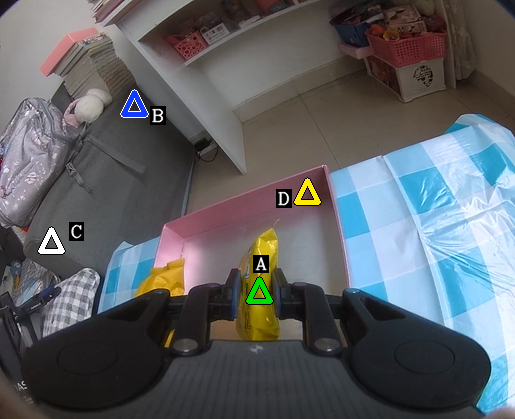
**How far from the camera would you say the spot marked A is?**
122 mm

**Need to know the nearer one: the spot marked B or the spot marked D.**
the spot marked D

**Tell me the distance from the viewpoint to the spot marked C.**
388 mm

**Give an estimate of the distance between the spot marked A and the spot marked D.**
180 mm

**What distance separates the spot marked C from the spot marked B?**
644 mm

